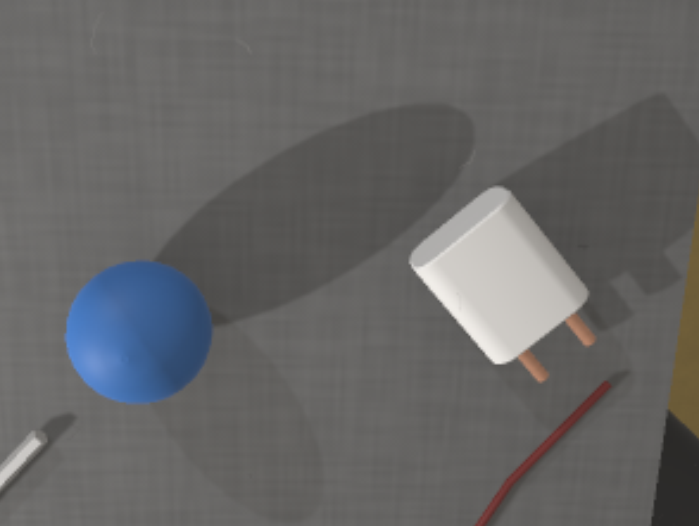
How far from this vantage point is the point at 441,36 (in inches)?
8.92

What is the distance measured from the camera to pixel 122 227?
0.236 meters

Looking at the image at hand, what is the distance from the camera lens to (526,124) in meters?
0.236

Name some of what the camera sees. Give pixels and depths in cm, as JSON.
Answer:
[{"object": "plug", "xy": [502, 279], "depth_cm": 22.4}, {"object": "ball", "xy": [139, 332], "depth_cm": 20.2}]

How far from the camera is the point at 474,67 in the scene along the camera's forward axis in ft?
0.754

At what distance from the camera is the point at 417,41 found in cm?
22.7

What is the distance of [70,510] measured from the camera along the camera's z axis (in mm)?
261

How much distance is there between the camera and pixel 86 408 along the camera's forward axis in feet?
0.824
